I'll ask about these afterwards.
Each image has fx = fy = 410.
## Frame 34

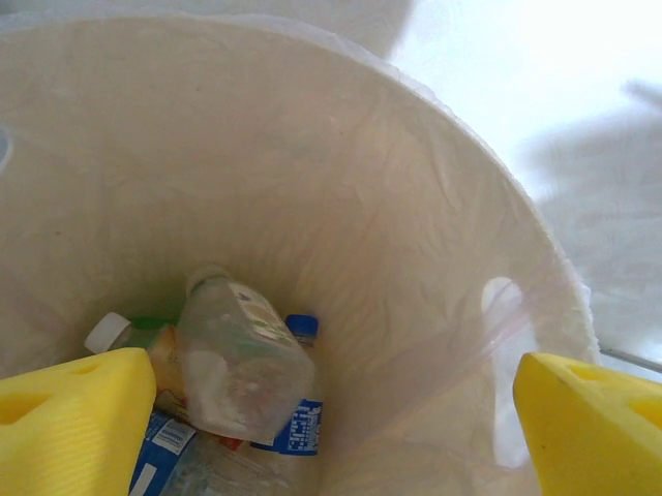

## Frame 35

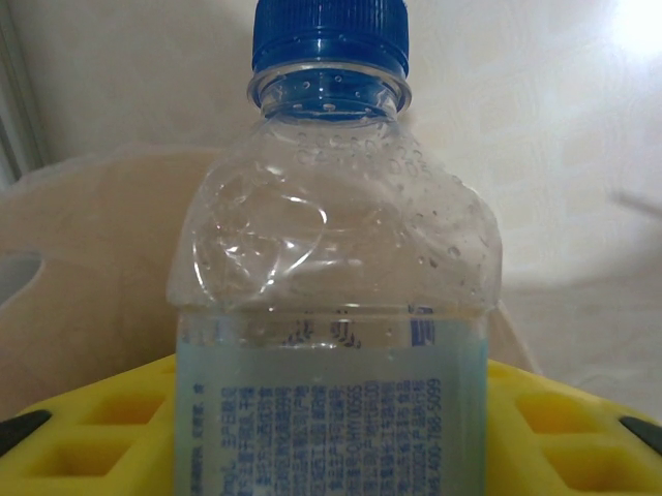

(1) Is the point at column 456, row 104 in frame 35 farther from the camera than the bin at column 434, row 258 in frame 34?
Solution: Yep
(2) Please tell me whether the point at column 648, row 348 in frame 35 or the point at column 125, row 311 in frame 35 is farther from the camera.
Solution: The point at column 648, row 348 in frame 35
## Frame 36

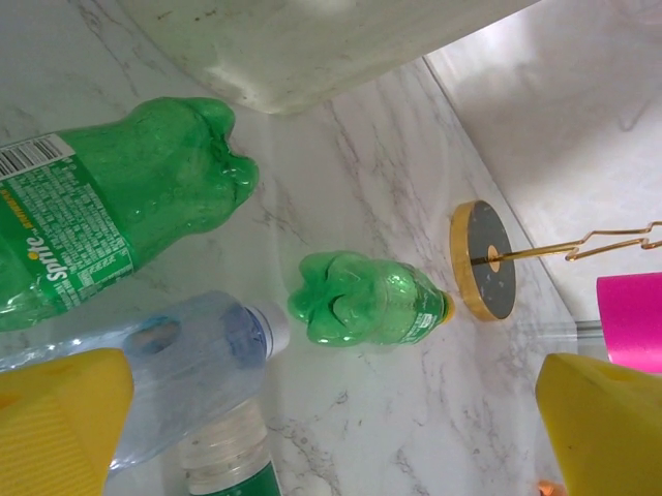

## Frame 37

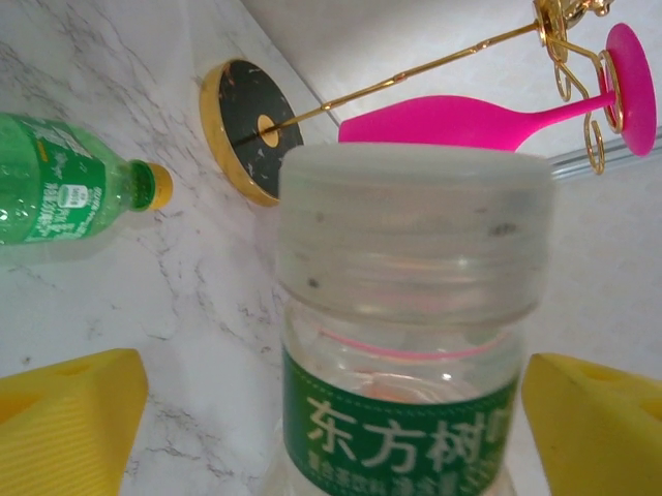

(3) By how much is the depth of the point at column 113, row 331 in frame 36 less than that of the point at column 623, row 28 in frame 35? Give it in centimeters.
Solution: 3.7 centimetres
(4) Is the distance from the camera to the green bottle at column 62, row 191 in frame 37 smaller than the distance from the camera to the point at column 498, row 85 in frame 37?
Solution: Yep
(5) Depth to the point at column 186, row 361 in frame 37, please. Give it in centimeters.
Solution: 29.5 centimetres
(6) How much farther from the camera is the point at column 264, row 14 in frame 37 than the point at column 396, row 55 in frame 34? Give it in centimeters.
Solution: 21.4 centimetres
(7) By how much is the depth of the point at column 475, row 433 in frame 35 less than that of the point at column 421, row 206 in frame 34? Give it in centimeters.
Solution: 16.9 centimetres
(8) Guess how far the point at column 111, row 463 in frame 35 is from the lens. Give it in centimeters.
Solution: 5.6 centimetres
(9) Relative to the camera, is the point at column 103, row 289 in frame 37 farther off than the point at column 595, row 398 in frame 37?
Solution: Yep
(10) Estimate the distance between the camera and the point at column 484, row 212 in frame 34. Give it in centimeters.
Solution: 20.0 centimetres
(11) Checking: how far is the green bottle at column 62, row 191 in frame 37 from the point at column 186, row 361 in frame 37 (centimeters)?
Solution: 15.8 centimetres
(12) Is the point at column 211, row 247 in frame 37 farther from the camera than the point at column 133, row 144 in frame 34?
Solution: Yep
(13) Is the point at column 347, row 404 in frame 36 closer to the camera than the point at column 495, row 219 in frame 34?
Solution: Nope
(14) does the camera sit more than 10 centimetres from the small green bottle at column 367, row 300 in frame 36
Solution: Yep
